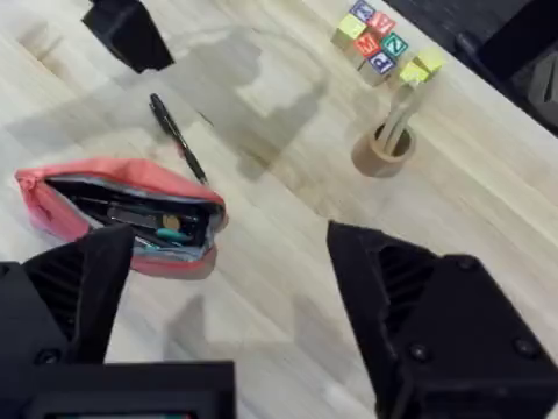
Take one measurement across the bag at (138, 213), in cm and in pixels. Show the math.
True size ≈ 20.3 cm
Endpoints: (34, 169), (214, 246)
Size in pixels = √((214 - 34)² + (246 - 169)²) = 196 px
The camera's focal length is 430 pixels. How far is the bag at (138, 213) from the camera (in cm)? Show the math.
Distance = focal length × true size / size in pixels = 430 × 20.3 / 196 = 44.5 cm
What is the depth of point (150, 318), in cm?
48.6
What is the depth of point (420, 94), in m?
0.478
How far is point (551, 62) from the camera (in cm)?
149.1
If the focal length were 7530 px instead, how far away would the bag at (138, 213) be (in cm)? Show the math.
Distance = focal length × true size / size in pixels = 7530 × 20.3 / 196 = 779.9 cm
